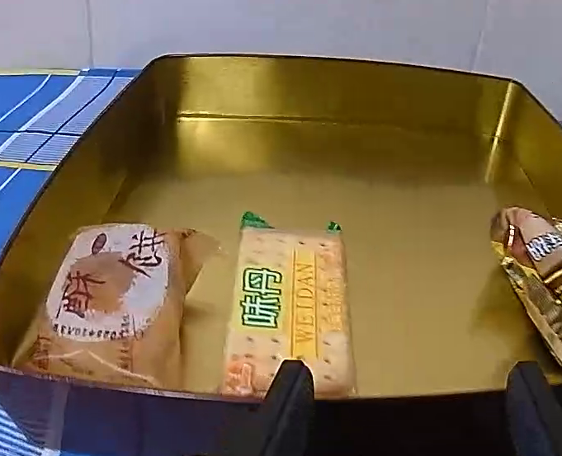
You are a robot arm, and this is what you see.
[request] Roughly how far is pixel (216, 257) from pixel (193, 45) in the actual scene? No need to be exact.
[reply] 29 cm
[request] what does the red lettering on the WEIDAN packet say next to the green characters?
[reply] The WEIDAN lettering is yellow-orange, not red.
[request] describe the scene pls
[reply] A shiny gold-coloured open tray holds three wrapped snack packets, spread out left, middle and right, with the right one partly cut off. It sits on a blue and white patterned cloth in front of a pale wall. Two dark gripper fingers show at the bottom edge.
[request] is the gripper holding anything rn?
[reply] No, nothing between the fingers.
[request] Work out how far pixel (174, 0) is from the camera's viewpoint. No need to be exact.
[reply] 45 cm
